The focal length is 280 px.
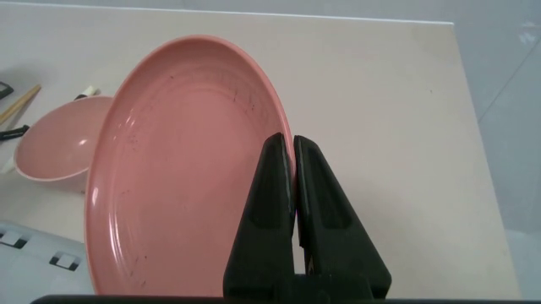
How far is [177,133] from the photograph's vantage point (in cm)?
18.3

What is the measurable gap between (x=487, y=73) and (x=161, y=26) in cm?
79.0

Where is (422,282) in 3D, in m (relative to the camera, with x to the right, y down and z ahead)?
(0.171, 0.146, 0.304)

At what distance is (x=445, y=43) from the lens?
540 millimetres

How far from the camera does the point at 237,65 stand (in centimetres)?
15.3

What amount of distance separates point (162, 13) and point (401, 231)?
0.740 m

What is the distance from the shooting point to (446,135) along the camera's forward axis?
1.404 feet

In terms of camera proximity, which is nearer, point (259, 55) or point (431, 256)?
point (431, 256)

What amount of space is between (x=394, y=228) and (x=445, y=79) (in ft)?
1.019

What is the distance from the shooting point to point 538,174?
819mm

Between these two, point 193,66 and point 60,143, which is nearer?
point 193,66

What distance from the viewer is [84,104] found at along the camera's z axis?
0.409 metres

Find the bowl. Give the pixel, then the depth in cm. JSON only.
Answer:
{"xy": [51, 148], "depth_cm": 39.7}

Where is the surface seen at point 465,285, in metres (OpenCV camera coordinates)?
(0.216, 0.147, 0.300)

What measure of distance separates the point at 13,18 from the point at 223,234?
104.5 cm

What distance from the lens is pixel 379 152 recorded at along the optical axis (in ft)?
1.374

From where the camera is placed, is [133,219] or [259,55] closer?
[133,219]

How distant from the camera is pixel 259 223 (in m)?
0.086
